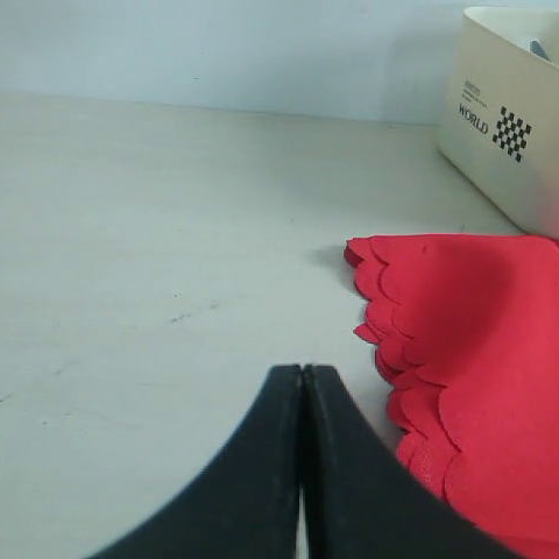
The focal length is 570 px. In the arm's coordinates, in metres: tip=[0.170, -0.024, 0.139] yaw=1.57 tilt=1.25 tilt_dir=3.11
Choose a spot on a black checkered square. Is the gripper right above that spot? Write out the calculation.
Black checkered square: pixel (510, 134)
Spot straight below the gripper: below the picture
Offset right in the picture ~ 0.194 m
Offset up in the picture ~ 0.386 m
Picture right, in the arm's axes = (cos(yaw), sin(yaw)) = (cos(1.57), sin(1.57)) = (0.001, 1.000)
Picture up, in the arm's axes = (-sin(yaw), cos(yaw)) = (-1.000, 0.001)
Move = offset right * picture right + offset up * picture up = 0.194 * (0.001, 1.000) + 0.386 * (-1.000, 0.001) = (-0.386, 0.194) m
Goal = tip + move = (0.170, -0.024) + (-0.386, 0.194) = (-0.216, 0.170) m
Distance to move = sqrt((-0.386)**2 + 0.194**2) = 0.432 m
Lined up (within 0.02 m)? 0.432 >= 0.02, so no
